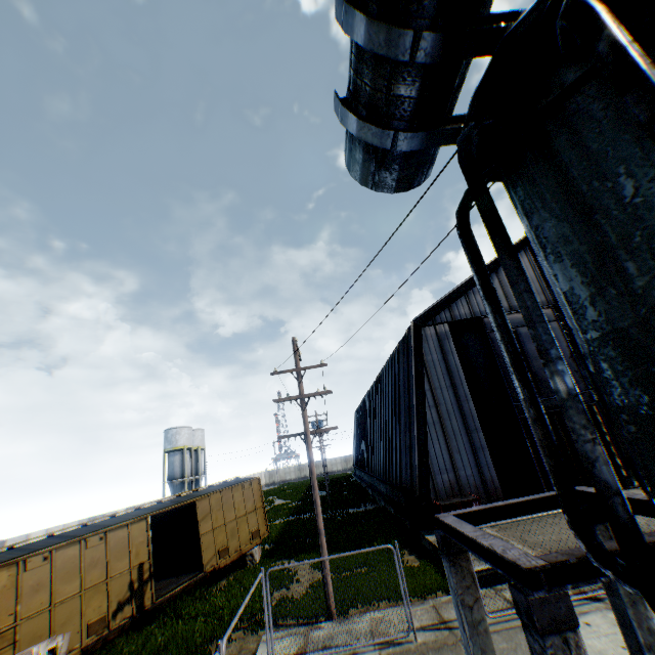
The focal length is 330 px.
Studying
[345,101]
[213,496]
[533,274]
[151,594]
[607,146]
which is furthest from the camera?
[533,274]

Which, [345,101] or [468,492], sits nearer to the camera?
[345,101]

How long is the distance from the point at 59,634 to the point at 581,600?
15349 millimetres

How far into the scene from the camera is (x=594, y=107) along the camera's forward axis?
1.48 m

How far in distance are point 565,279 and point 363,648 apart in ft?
35.8

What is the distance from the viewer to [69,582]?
35.4 ft

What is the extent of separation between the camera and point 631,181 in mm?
1358

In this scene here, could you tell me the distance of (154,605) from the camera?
12633mm

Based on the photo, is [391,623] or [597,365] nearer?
[597,365]

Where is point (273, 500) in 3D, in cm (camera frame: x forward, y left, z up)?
(4453, 731, -2359)

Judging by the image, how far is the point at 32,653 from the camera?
9.20m

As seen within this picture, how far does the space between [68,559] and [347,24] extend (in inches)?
623

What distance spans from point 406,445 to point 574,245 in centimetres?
2028

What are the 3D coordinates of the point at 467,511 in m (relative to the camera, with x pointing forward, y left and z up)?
(4.81, -2.05, -2.70)

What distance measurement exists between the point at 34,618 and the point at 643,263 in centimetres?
1588

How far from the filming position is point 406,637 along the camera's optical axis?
28.2 ft

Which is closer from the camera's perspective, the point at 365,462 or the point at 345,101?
the point at 345,101

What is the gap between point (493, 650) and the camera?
4.14 m

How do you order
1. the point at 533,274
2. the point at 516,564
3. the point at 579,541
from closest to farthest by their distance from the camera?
the point at 579,541
the point at 516,564
the point at 533,274

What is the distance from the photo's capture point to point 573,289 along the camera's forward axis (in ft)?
5.35

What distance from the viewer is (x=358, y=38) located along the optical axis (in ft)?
5.95

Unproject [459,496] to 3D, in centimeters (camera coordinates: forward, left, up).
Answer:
(1648, -662, -853)

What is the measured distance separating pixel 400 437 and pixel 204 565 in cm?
1306
